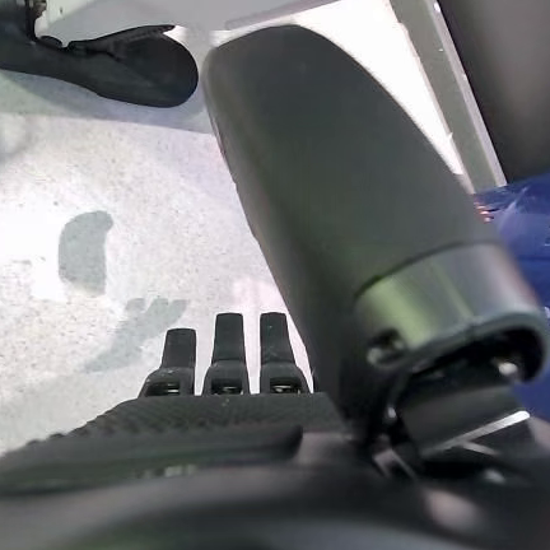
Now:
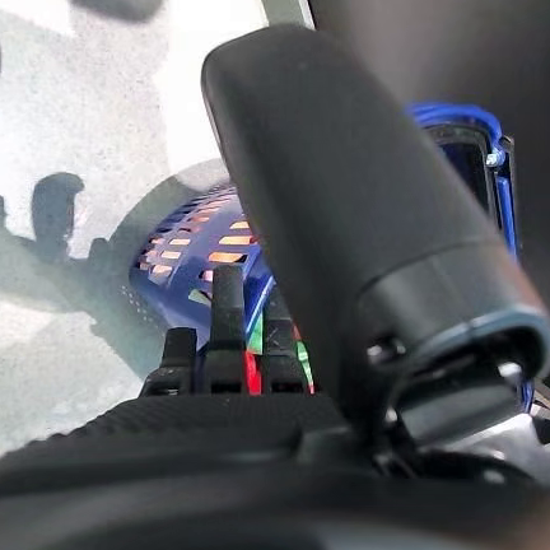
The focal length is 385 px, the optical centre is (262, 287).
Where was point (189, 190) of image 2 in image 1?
hidden
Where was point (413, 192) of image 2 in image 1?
on the gripper
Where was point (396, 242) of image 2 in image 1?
on the gripper
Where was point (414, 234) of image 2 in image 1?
on the gripper
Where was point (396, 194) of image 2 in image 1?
on the gripper
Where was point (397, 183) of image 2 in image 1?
on the gripper
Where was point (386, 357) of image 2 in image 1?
on the gripper
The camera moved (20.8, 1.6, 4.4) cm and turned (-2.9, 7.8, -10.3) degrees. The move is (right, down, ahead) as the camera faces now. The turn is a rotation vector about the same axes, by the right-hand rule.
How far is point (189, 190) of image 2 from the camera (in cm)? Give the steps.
In image 1: hidden, so can't triangulate
Depth ≈ 51.5 cm
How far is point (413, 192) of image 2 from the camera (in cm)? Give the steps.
In image 1: it moves with the camera, so can't triangulate
Depth ≈ 6.2 cm
